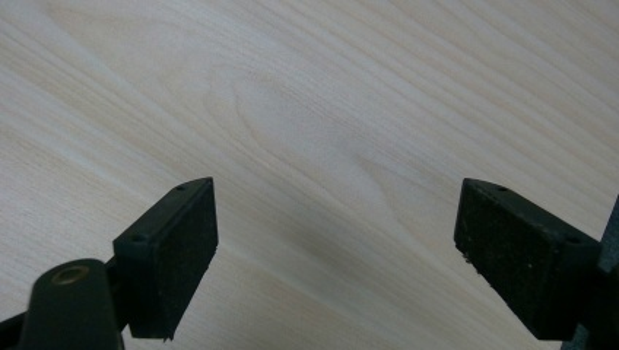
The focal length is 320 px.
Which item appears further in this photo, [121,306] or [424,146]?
[424,146]

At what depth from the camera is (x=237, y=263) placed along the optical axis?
0.478ft

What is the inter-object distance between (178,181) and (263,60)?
7.1 cm

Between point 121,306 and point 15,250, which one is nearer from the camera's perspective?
point 121,306

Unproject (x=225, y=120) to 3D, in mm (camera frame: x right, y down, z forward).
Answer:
(-39, -26, 150)

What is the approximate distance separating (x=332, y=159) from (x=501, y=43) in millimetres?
122

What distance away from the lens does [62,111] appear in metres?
0.139

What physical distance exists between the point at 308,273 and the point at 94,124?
0.119 metres

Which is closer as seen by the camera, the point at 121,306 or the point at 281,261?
the point at 121,306

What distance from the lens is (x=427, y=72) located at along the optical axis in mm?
170

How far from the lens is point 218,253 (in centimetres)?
14.5

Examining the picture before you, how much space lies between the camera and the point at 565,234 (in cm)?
6.4

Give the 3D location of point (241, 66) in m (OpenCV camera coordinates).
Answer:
(-0.033, -0.053, 0.154)

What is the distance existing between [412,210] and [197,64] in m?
0.128

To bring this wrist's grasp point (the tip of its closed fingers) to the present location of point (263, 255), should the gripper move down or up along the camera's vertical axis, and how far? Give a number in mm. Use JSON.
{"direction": "down", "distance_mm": 31}

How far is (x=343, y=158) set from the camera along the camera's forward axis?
158 millimetres

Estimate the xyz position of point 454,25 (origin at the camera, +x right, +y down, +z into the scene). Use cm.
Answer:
(8.1, -8.3, 17.6)

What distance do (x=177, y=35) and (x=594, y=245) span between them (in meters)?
0.168

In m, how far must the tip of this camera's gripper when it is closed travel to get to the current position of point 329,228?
0.046

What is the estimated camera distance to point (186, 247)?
3.03 inches

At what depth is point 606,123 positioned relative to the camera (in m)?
0.187

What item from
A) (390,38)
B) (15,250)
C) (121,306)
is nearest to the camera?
(121,306)

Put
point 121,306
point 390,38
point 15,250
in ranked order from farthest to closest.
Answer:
point 390,38 → point 15,250 → point 121,306

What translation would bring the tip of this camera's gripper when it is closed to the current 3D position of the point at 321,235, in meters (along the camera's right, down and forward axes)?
(-0.003, 0.023, 0.041)

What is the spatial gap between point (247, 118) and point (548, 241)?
0.408 feet

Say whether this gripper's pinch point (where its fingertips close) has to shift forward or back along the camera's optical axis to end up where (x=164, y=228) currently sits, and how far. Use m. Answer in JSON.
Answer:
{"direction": "back", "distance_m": 0.045}

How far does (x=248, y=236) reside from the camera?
0.484 feet
